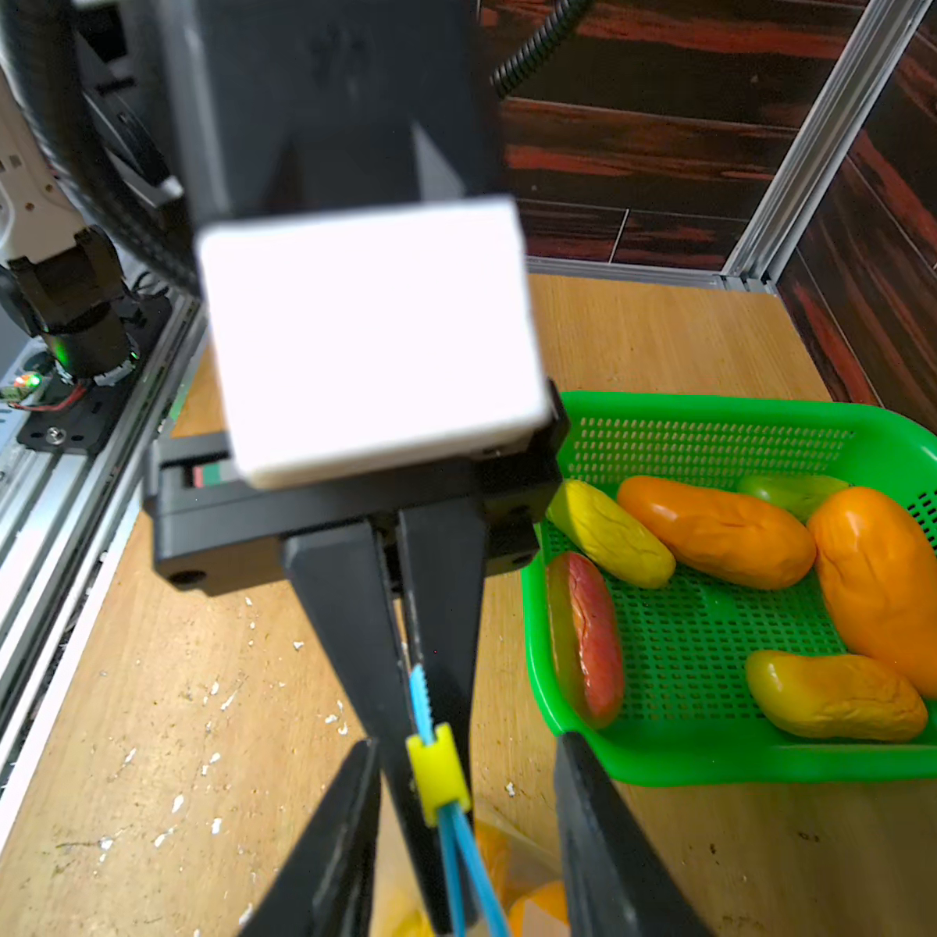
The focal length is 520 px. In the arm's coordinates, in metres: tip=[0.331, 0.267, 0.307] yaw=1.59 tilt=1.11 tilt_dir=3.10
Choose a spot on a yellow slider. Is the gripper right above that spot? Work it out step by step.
Yellow slider: at (437, 774)
Going straight down, the gripper lands at: (456, 766)
Gap right in the image ≈ -0.004 m
Gap up in the image ≈ -0.001 m
Image right, in the arm's axes = (cos(yaw), sin(yaw)) = (cos(1.59), sin(1.59)) = (-0.019, 1.000)
Image up, in the arm's axes = (-sin(yaw), cos(yaw)) = (-1.000, -0.019)
Move = gap right × image right + gap up × image up = -0.004 × (-0.019, 1.000) + (-0.001) × (-1.000, -0.019) = (0.001, -0.004) m
Goal = tip + move = (0.331, 0.267) + (0.001, -0.004) = (0.332, 0.263) m
Length of the move = √(0.001² + (-0.004)²) = 0.004 m
Lined up (within 0.02 m)? 0.004 < 0.02, so yes
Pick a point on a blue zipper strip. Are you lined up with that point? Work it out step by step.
Blue zipper strip: at (420, 692)
Going straight down, the gripper lands at: (456, 766)
Gap right in the image ≈ -0.008 m
Gap up in the image ≈ 0.012 m
Image right, in the arm's axes = (cos(yaw), sin(yaw)) = (cos(1.59), sin(1.59)) = (-0.019, 1.000)
Image up, in the arm's axes = (-sin(yaw), cos(yaw)) = (-1.000, -0.019)
Move = gap right × image right + gap up × image up = -0.008 × (-0.019, 1.000) + 0.012 × (-1.000, -0.019) = (-0.012, -0.008) m
Goal = tip + move = (0.331, 0.267) + (-0.012, -0.008) = (0.319, 0.259) m
Length of the move = √((-0.012)² + (-0.008)²) = 0.014 m
Lined up (within 0.02 m)? 0.014 < 0.02, so yes
